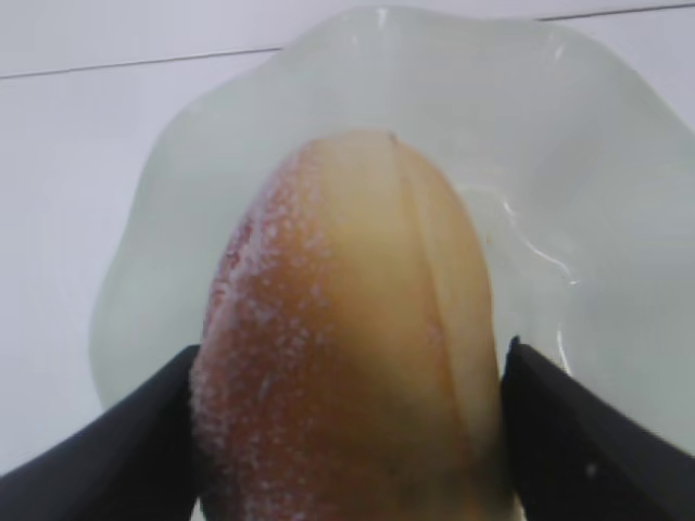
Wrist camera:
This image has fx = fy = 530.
**Question:** Shift needed to aim at the sugar-dusted golden-brown bun at pixel (x=353, y=335), excluding any forward motion? Answer in a sentence.
**Answer:** To aim the arm at the sugar-dusted golden-brown bun at pixel (x=353, y=335), jog it 0.1 cm left and 2.7 cm up.

